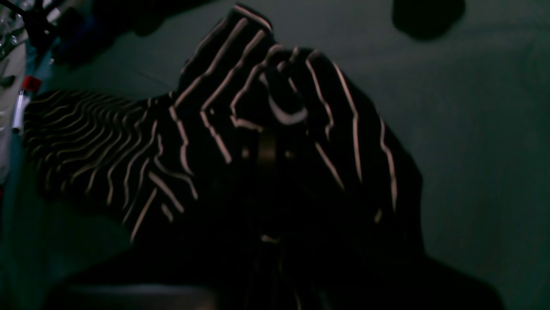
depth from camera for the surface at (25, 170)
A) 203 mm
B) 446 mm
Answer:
B
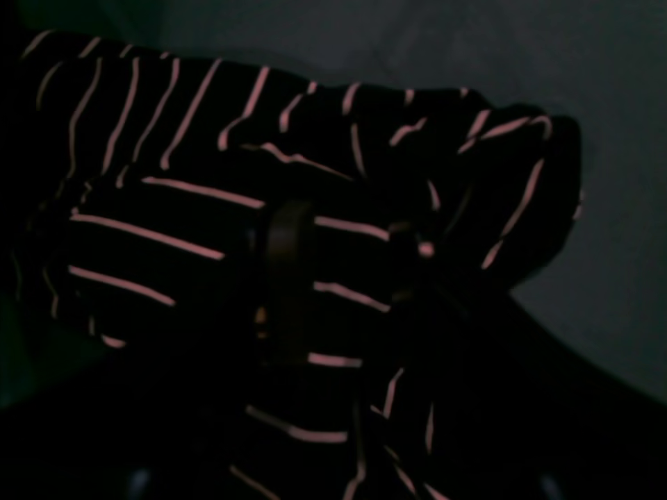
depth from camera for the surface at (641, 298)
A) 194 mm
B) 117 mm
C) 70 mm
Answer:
A
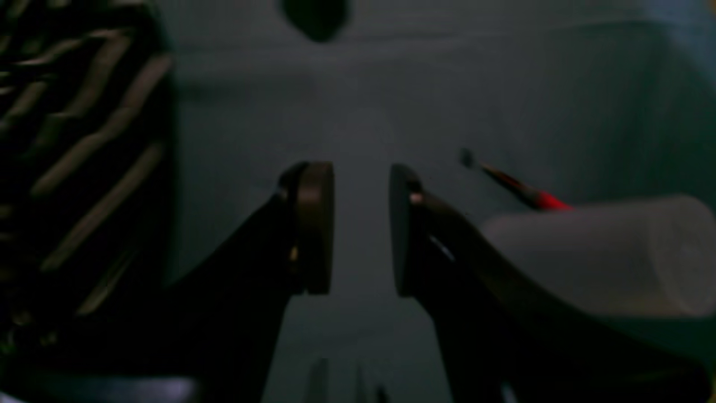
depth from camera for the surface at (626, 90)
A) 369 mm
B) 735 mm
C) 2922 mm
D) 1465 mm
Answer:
A
